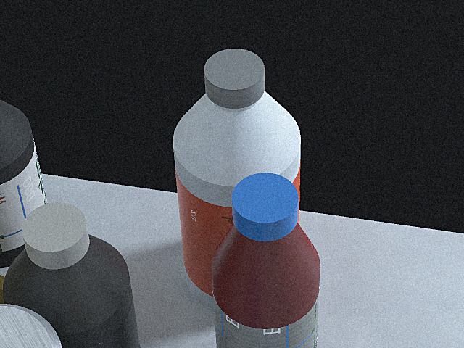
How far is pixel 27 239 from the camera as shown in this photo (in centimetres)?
55.2

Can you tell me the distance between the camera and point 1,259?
715 mm

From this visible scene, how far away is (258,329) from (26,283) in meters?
0.11

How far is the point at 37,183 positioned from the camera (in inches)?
27.50

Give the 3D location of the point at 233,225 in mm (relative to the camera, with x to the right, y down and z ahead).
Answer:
(1, 24, 556)

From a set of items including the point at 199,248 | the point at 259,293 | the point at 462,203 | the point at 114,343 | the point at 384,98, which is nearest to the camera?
the point at 259,293

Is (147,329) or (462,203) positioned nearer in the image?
(147,329)

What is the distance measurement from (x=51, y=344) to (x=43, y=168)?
2.656 feet

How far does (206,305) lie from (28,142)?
0.14 metres

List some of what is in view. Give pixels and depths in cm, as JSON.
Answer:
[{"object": "bottle", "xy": [265, 270], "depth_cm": 54.8}]

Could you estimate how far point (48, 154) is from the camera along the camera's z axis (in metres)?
1.31

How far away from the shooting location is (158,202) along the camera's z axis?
0.75 metres

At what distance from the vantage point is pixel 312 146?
1215mm

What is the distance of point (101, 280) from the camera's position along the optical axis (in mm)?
571

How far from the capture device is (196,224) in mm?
643

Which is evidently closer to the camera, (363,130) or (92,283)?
(92,283)

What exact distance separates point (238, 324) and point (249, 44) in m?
0.59

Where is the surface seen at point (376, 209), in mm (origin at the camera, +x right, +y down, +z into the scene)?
(153, 38, 1266)
